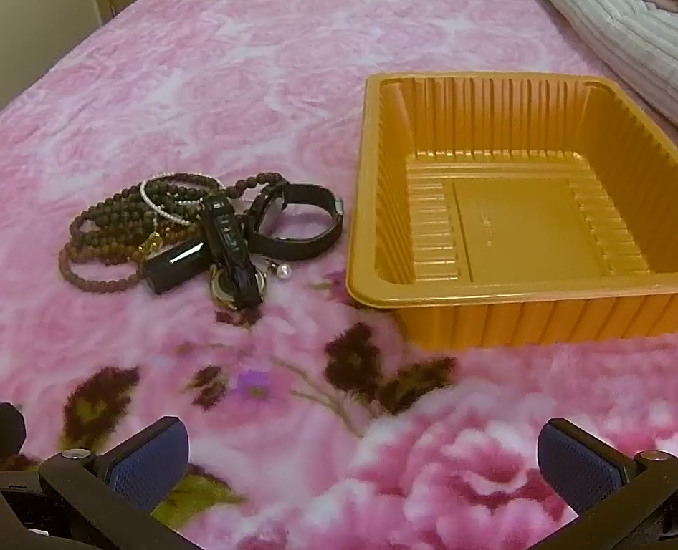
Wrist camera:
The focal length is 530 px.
Give me the range from the camera to the small black cylinder. 328 mm
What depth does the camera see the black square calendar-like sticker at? I can't spot any black square calendar-like sticker.
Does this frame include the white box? no
Find the orange plastic tray and give the pixel. [508, 300]
